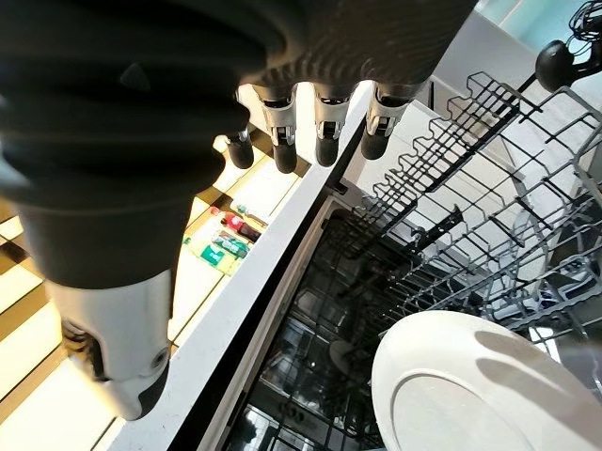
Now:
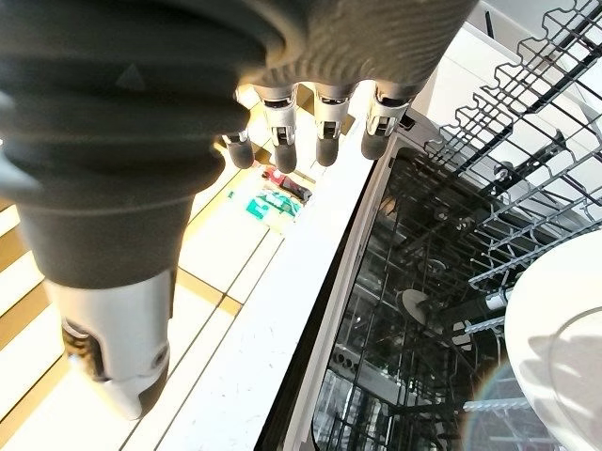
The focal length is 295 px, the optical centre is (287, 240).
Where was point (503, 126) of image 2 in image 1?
[411, 199]
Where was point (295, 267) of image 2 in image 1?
[205, 331]
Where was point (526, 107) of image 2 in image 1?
[426, 186]
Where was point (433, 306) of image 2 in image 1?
[356, 357]
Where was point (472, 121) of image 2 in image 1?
[387, 194]
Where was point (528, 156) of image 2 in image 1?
[434, 224]
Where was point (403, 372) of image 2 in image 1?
[325, 423]
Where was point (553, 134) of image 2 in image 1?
[451, 208]
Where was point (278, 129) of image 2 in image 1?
on the gripper
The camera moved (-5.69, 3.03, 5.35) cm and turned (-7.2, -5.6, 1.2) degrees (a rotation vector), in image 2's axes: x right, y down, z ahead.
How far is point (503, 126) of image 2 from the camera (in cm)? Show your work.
Match in image 1: (411, 199)
Lens distortion: small
Without the rotation = (411, 199) rotated by (7.2, 5.6, -1.2) degrees = (449, 154)
Shift in x = 449 - 503 = -54 px
Pixels from centre = 449 - 287 = 162 px
Depth = (focal length * move right - pixels from centre * move ahead) / shift = (295 * (-5.69) - 162 * 5.35) / (-54) = (-1678.55 - 866.7) / (-54) = -2545.25 / (-54) = 47.1 cm
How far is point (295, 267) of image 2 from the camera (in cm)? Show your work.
Match in image 1: (205, 331)
Lens distortion: small
Without the rotation = (205, 331) rotated by (7.2, 5.6, -1.2) degrees = (239, 292)
Shift in x = 239 - 295 = -56 px
Pixels from centre = 239 - 287 = -48 px
Depth = (focal length * move right - pixels from centre * move ahead) / shift = (295 * (-5.69) - (-48) * 5.35) / (-56) = (-1678.55 - (-256.8)) / (-56) = -1421.75 / (-56) = 25.4 cm
